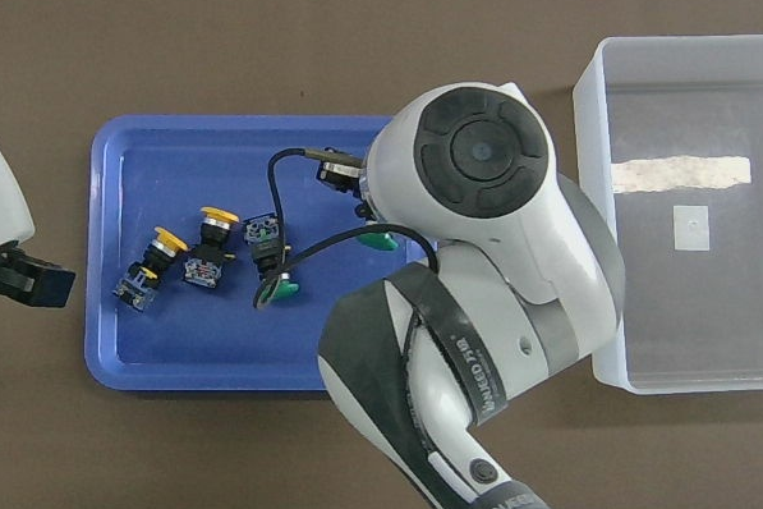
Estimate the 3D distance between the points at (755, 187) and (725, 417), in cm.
23.5
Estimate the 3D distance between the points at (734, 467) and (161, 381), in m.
0.562
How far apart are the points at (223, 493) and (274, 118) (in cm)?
37.4
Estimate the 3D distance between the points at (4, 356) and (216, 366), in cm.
21.0
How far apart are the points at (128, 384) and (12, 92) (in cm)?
32.4
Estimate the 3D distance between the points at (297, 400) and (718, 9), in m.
0.602
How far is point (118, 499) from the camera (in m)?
0.850
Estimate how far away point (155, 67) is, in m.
0.900
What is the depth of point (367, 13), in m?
0.922
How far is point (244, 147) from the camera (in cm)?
88.9
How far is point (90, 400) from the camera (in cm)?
85.8
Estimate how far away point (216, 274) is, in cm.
85.5
